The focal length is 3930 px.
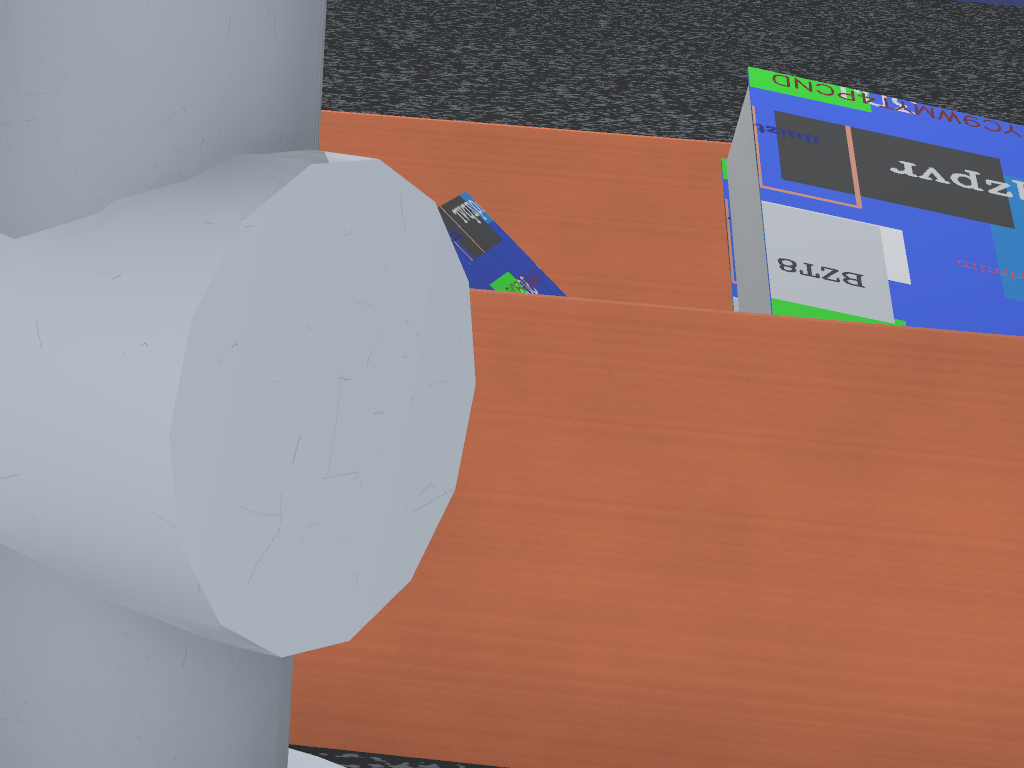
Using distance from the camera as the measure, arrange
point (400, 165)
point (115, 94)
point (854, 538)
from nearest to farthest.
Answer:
point (115, 94) → point (854, 538) → point (400, 165)

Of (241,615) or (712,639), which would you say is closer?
(241,615)

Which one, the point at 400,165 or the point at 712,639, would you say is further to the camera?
the point at 400,165

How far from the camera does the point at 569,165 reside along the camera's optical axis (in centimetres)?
136.5

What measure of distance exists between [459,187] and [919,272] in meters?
0.286

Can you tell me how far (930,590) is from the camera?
0.964m

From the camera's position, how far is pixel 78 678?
0.770m

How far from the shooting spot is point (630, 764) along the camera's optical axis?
0.984 m

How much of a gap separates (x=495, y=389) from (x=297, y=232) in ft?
0.750

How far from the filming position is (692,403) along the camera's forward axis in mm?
967

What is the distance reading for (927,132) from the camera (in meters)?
1.209

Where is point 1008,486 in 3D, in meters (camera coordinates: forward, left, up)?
(0.956, -0.121, -0.025)

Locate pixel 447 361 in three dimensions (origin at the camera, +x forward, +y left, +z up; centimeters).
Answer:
(80.0, 1.3, 0.5)

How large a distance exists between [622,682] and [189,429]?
0.271 metres

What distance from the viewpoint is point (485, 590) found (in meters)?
0.984

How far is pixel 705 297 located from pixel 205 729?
60.6cm

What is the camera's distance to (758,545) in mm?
970

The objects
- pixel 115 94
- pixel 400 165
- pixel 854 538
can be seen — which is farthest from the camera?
pixel 400 165

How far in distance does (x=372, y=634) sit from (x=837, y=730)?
0.119 m

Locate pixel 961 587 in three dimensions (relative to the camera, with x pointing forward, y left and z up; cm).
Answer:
(96.2, -11.0, -5.0)

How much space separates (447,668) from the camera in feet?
3.244

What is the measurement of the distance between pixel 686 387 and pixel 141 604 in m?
0.240

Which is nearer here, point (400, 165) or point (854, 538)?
point (854, 538)
